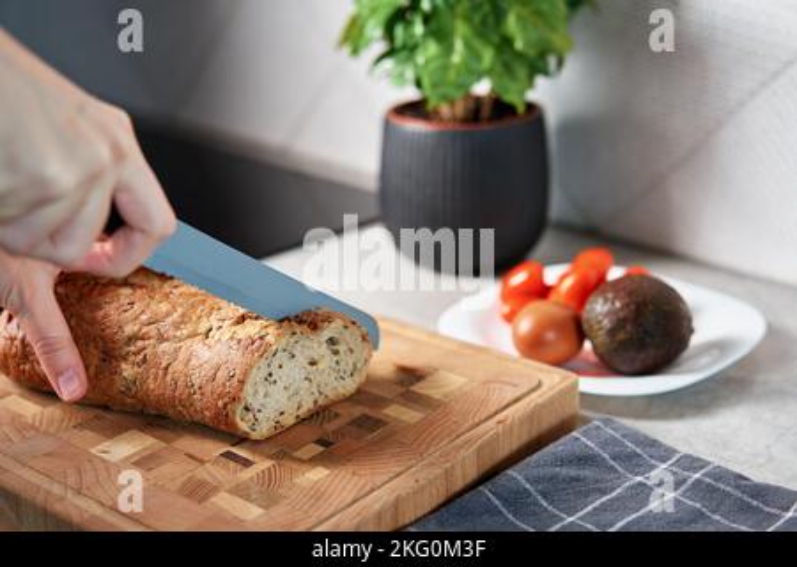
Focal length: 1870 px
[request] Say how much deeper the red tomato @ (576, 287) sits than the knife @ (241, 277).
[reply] 0.7 ft
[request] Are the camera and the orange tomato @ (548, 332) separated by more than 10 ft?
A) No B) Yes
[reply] A
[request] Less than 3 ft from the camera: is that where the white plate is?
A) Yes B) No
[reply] B
